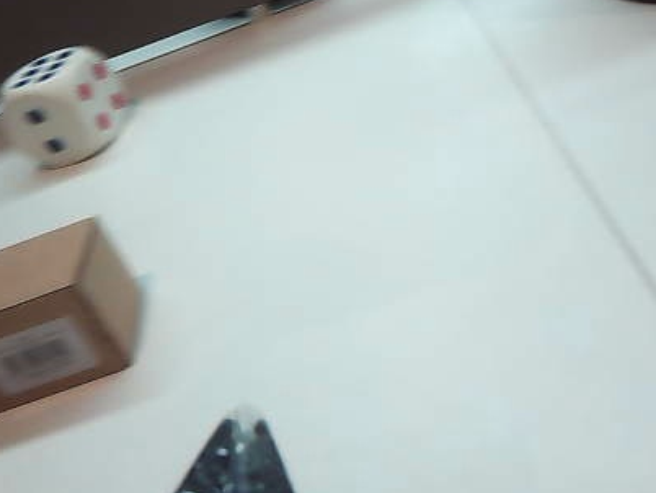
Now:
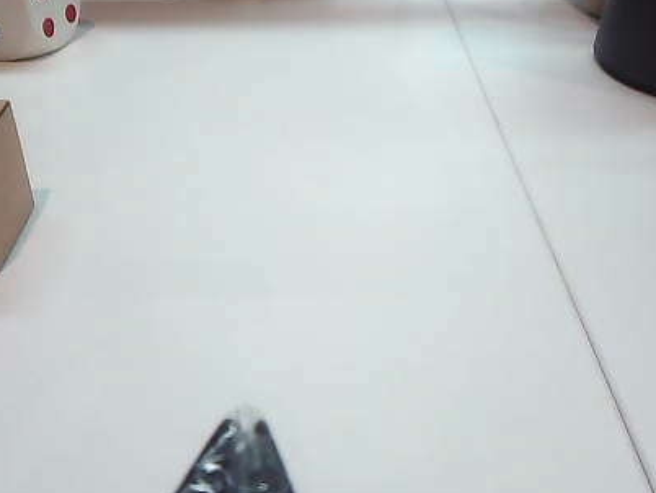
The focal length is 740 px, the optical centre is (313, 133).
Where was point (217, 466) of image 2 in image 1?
on the gripper
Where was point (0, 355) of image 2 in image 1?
[158, 432]
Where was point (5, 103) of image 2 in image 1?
[93, 219]
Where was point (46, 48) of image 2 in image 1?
[105, 140]
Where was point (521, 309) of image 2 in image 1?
[577, 261]
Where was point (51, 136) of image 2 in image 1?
[136, 222]
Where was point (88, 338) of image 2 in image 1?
[223, 398]
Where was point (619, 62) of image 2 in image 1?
out of view
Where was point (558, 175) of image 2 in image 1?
[585, 117]
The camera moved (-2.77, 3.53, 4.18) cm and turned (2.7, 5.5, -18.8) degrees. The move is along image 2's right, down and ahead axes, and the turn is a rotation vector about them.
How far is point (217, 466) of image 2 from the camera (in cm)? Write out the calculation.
Match in image 1: it moves with the camera, so can't triangulate
Depth ≈ 8.4 cm
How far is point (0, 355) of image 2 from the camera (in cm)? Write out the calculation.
Match in image 1: (158, 432)
Lens distortion: small
With the camera's turn undone = (158, 432) rotated by (-2.7, -5.5, 18.8) degrees = (-20, 401)
Disparity in y = 401 - 355 = 46 px
Pixels from centre = 401 - 133 = 268 px
Depth = (focal length * move down - pixels from centre * move ahead) / disparity = (740 * 3.53 - 268 * 4.18) / 46 = (2612.2 - 1120.24) / 46 = 1491.96 / 46 = 32.4 cm
